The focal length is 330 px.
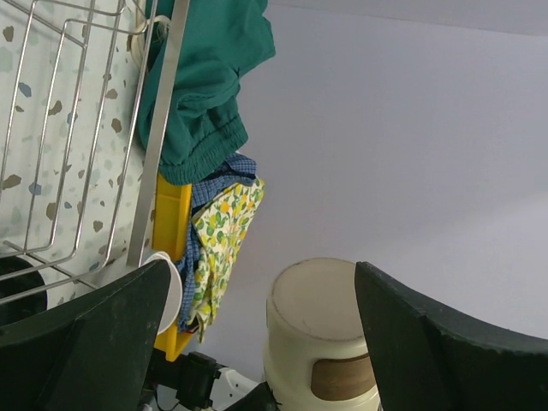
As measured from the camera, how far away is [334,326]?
6.20 inches

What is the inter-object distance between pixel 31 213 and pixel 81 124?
107 mm

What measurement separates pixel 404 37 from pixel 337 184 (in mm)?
363

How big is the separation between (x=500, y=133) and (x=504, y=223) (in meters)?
0.203

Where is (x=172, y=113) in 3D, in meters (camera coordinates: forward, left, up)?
(0.413, 0.133, 0.118)

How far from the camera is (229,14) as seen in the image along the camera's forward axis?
516mm

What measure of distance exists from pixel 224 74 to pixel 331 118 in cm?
38.5

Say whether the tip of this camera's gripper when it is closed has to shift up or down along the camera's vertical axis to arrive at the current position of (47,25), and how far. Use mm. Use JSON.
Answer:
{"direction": "up", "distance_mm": 186}

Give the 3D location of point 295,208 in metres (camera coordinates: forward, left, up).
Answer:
(0.852, -0.041, -0.001)

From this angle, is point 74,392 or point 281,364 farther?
point 281,364

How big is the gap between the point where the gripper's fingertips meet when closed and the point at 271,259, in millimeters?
747

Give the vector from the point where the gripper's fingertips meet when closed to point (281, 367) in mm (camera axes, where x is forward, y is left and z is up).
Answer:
(25, -9, -59)

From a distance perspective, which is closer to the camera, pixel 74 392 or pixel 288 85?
pixel 74 392

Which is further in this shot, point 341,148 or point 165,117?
point 341,148

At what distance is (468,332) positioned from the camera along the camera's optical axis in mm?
69

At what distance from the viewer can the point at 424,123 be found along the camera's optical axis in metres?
0.761

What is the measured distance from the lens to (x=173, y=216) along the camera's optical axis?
0.533m

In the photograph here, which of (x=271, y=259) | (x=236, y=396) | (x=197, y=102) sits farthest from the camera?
(x=271, y=259)

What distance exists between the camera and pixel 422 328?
0.079 meters

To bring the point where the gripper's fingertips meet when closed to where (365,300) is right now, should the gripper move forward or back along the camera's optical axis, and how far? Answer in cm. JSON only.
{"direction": "back", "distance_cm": 2.2}

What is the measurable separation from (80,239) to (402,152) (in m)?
0.673

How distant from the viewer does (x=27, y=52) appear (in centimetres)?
28.3

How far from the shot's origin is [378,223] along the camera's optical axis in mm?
815

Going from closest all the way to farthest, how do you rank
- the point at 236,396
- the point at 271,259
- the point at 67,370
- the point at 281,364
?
the point at 67,370, the point at 281,364, the point at 236,396, the point at 271,259

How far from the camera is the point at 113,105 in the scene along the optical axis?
1.312ft

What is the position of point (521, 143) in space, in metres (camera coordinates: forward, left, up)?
(0.725, -0.531, 0.143)

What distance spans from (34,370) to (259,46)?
61.0 cm
